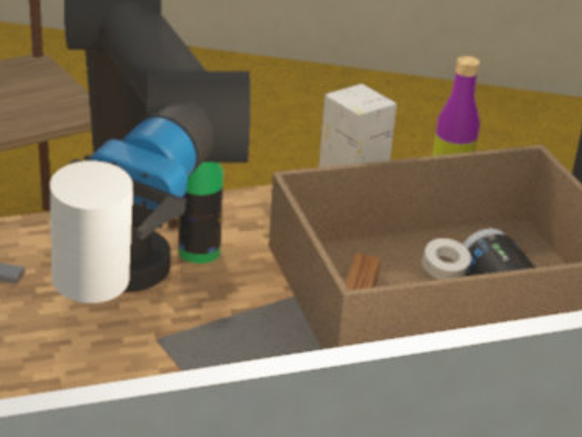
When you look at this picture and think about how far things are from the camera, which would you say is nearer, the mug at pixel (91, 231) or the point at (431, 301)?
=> the mug at pixel (91, 231)
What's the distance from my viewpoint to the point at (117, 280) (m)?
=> 1.09 m
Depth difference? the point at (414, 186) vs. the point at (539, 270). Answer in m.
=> 0.24 m
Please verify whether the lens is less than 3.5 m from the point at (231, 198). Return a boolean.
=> true
